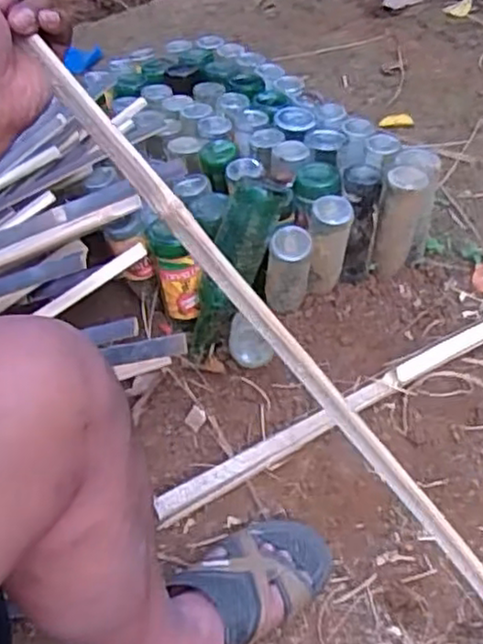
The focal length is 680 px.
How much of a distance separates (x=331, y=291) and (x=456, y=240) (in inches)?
10.75

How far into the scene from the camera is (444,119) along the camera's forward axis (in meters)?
1.432

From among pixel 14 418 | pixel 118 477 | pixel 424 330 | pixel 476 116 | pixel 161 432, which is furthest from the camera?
pixel 476 116

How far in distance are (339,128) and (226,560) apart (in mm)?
674

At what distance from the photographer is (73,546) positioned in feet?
1.620

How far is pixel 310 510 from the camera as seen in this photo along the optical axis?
87.2cm

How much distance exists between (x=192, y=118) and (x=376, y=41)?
82.8cm

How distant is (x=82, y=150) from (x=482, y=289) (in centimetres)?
66.2

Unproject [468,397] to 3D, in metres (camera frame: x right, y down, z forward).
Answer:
(0.304, 0.098, 0.949)

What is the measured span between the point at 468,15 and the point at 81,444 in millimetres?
1746

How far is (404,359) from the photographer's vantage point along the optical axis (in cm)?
97.6

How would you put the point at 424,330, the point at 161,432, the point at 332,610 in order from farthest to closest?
the point at 424,330 > the point at 161,432 > the point at 332,610

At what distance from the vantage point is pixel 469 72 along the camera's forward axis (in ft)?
5.129

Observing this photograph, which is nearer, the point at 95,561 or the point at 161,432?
the point at 95,561

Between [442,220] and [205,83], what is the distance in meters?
0.494

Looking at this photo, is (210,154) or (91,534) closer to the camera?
(91,534)

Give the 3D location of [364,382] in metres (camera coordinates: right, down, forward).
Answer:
(0.167, 0.080, 0.959)

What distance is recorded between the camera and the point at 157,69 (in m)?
1.250

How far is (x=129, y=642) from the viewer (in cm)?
61.9

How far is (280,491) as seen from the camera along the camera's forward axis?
0.882m

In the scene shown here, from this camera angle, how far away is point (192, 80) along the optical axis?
3.990ft

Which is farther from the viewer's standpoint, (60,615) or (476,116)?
(476,116)

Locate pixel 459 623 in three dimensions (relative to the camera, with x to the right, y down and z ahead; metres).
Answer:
(0.235, 0.322, 0.793)
